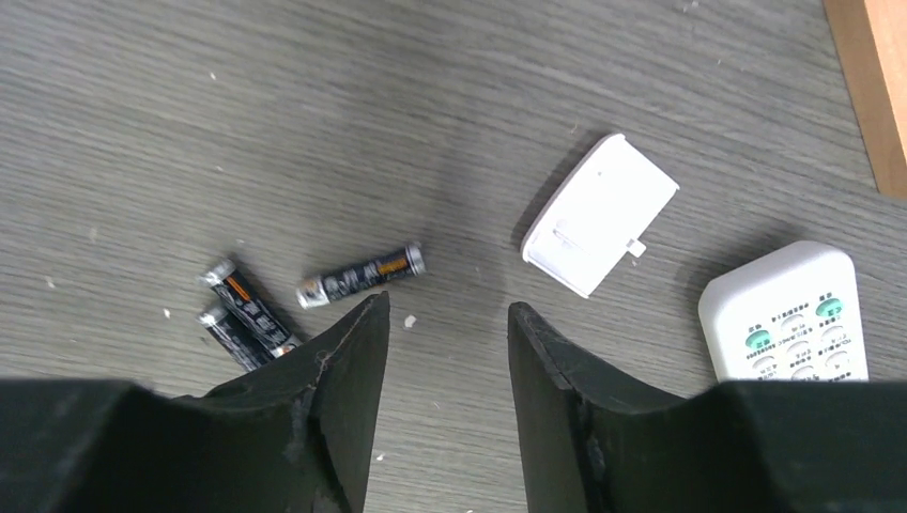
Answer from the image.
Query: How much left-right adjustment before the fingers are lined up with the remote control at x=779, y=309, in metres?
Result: 0.111 right
